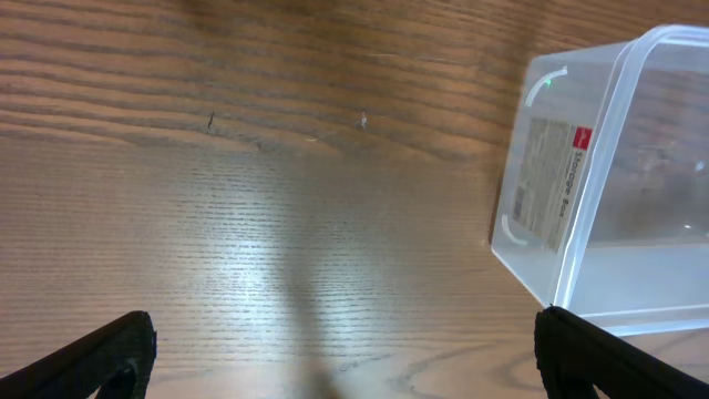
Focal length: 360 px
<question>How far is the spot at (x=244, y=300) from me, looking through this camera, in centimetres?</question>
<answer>~27.9 cm</answer>
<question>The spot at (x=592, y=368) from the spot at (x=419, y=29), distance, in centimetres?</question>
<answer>~23.0 cm</answer>
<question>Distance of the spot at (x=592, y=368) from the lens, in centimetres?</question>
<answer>~6.6 cm</answer>
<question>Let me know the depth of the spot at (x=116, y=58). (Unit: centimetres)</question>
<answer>~20.9 cm</answer>
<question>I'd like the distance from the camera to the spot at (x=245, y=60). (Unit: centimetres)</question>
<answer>~22.5 cm</answer>
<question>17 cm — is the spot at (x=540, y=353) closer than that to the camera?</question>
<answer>Yes</answer>
